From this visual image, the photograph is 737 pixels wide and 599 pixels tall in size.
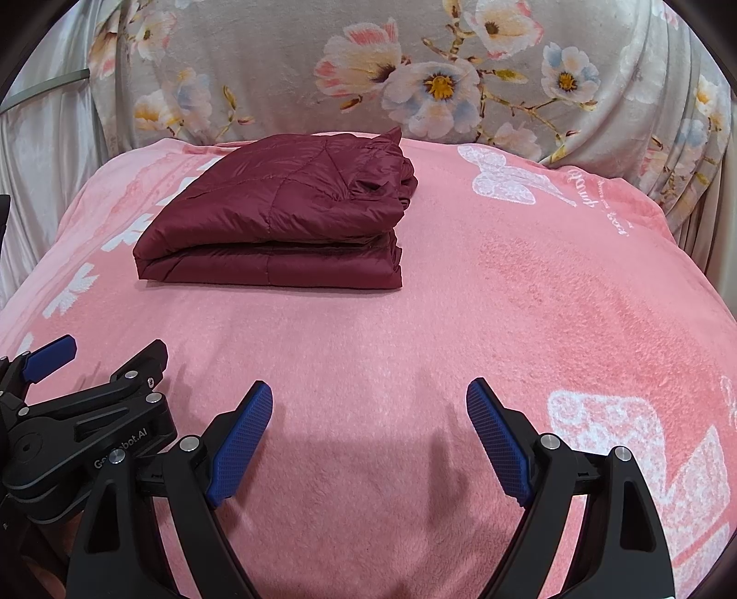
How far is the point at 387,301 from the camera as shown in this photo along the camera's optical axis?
0.672 feet

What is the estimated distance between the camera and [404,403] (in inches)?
5.75

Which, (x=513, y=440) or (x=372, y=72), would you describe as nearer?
(x=513, y=440)

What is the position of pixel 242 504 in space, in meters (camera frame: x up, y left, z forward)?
(-0.092, 0.061, 0.101)

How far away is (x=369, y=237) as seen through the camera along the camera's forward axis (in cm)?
19.5

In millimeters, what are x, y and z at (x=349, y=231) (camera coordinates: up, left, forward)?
(51, 14, 185)

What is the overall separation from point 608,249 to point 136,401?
0.480 m

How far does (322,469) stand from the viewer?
4.68 inches

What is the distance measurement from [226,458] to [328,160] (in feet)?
0.833

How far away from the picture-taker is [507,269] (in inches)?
9.33

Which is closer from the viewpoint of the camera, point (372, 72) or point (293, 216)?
point (293, 216)

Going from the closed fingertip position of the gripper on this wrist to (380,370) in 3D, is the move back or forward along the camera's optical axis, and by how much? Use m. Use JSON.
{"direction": "forward", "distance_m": 0.032}

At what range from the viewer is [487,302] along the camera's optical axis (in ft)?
0.671

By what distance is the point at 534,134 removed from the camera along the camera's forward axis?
19.27 inches

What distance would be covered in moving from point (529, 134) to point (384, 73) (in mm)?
355

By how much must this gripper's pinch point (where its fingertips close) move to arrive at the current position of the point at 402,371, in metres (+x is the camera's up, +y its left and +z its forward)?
(0.001, -0.018, 0.032)

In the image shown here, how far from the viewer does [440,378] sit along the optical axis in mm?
157

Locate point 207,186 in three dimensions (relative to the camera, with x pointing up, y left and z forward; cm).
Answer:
(12.2, 16.3, 23.2)

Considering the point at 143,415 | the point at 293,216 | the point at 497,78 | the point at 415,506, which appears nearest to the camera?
the point at 143,415

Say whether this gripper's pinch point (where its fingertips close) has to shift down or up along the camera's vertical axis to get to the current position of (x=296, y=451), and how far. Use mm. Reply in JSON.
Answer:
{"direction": "down", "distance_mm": 34}

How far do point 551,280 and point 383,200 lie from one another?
6.71 inches

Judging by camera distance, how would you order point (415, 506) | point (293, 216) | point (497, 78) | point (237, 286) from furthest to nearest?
point (497, 78) → point (237, 286) → point (293, 216) → point (415, 506)

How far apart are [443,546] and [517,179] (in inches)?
21.13

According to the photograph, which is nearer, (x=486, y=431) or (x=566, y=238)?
(x=486, y=431)

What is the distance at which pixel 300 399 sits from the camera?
147 millimetres

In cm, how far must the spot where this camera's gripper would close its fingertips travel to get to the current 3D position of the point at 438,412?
4.1

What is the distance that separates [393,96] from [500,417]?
2.047ft
